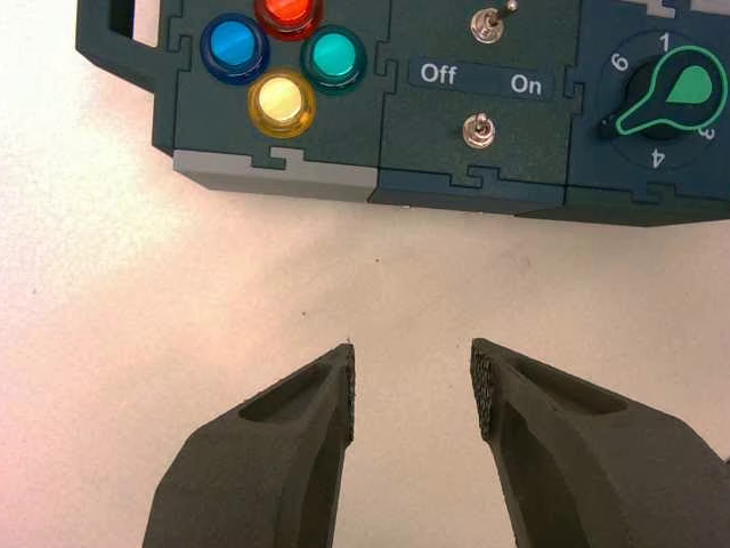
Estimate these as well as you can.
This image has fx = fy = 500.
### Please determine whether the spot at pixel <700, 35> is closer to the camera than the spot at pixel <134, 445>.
yes

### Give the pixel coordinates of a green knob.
<674, 96>

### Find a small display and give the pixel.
not visible

